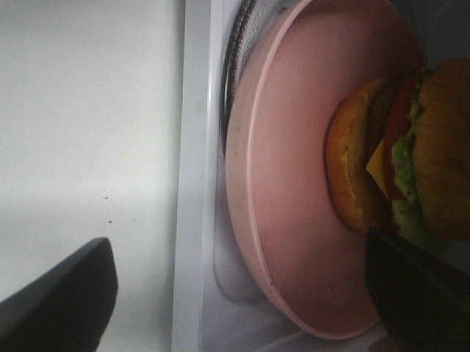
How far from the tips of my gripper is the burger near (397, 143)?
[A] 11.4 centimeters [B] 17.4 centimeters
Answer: A
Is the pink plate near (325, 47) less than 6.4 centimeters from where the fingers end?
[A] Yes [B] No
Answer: B
